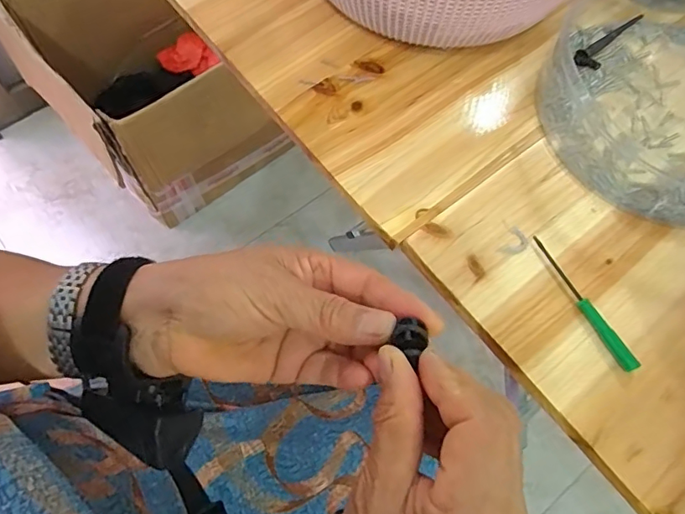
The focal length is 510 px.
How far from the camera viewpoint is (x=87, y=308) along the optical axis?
0.256 m

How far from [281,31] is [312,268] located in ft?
0.806

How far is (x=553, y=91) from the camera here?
39.6 cm

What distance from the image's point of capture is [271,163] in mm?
1295

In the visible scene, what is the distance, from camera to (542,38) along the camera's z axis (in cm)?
42.1

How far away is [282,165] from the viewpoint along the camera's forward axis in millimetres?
1302

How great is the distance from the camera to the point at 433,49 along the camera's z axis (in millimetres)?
411

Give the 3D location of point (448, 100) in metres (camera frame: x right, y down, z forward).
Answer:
(0.081, -0.120, 0.396)

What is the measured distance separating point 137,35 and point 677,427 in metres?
1.290

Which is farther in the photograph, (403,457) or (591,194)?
(591,194)

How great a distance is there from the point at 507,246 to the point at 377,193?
9.5cm

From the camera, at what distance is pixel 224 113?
0.956 m

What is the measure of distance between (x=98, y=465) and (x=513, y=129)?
0.364 meters

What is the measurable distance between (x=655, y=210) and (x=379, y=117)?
200 millimetres

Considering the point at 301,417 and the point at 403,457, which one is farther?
the point at 301,417

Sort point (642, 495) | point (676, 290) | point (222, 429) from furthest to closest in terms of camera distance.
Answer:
point (222, 429) → point (676, 290) → point (642, 495)

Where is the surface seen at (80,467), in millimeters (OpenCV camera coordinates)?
(-157, 126, 303)

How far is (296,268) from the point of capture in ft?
0.867

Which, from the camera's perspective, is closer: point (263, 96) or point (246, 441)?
point (263, 96)

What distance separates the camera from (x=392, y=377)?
217mm

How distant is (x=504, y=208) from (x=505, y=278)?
0.173 feet

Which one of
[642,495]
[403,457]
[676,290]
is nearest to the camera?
[403,457]

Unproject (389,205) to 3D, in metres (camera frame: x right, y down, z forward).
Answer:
(0.032, -0.036, 0.358)
